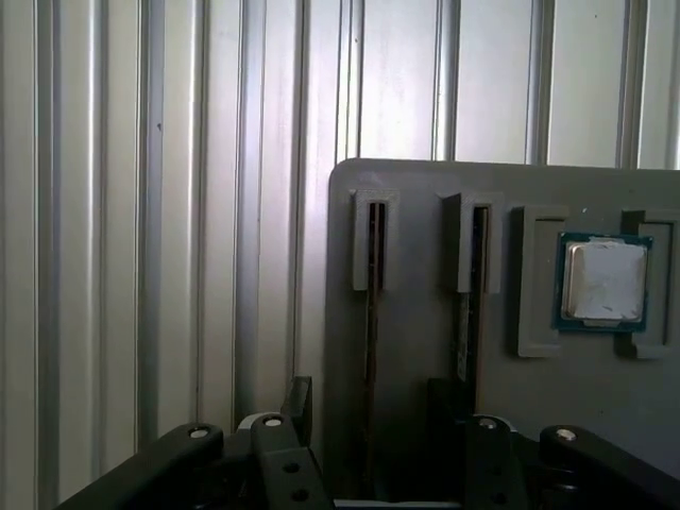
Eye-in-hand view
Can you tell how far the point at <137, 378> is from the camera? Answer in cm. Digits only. 17.1
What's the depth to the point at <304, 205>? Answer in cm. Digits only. 16.9
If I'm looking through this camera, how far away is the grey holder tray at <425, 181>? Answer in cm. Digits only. 16.5
